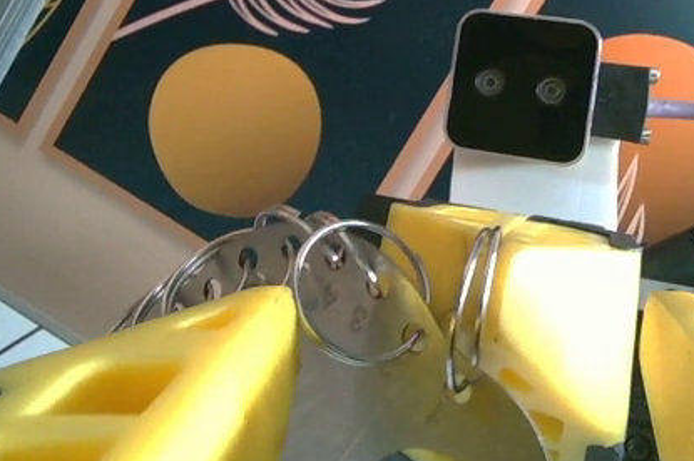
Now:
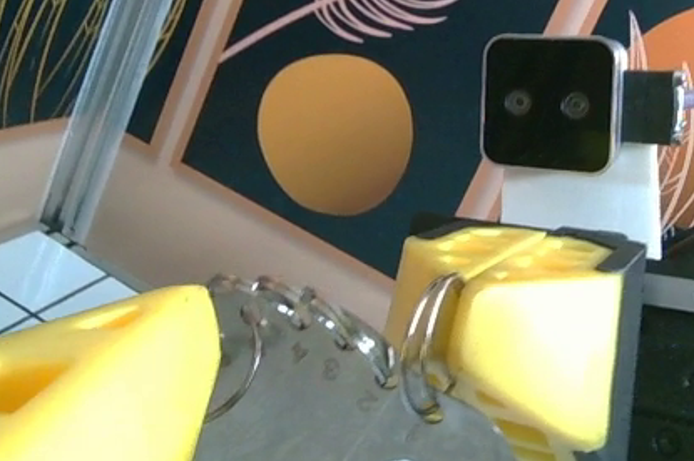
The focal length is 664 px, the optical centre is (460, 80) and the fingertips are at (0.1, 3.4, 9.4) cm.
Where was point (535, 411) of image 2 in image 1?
[565, 397]
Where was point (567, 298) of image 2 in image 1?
[593, 269]
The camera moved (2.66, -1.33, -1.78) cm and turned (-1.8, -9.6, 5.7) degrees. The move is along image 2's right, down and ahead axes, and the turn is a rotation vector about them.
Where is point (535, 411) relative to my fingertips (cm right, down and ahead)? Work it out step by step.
Match in image 1: (565, 397)
Lens distortion: small
Without the rotation = (565, 397) rotated by (1.8, 9.6, -5.7) degrees = (712, 368)
Disparity in x = 712 - 535 = 177 px
Pixels from centre = 712 - 460 = 252 px
Depth = (focal length * move right - pixels from centre * move ahead) / disparity = (664 * 2.66 - 252 * (-1.78)) / 177 = (1766.24 - (-448.56)) / 177 = 2214.8 / 177 = 12.5 cm
Right of the camera = (x - centre x) * depth / focal length = (535 - 460) * 12.5 / 664 = 1.4 cm
Down from the camera = (y - centre y) * depth / focal length = (411 - 80) * 12.5 / 664 = 6.2 cm
Offset = (right, down, depth) - fingertips = (1.4, 6.2, 12.5) - (0.1, 3.4, 9.4) = (1.3, 2.8, 3.1) cm
If I closed now, would that point be between the fingertips? no
